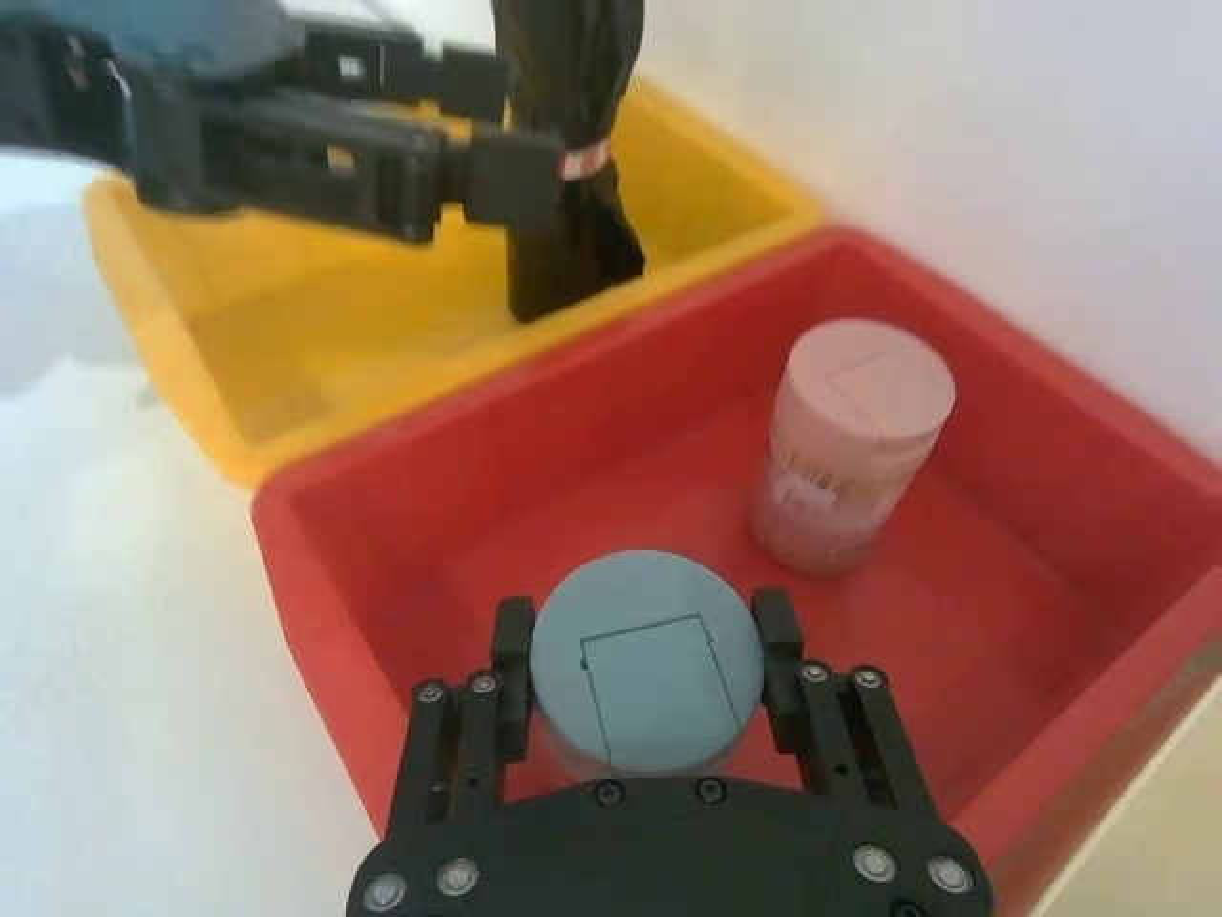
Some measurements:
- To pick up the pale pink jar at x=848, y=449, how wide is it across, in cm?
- 4.6 cm
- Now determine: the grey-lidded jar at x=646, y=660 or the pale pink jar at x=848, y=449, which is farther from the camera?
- The pale pink jar
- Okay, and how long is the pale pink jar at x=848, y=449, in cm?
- 8.8 cm
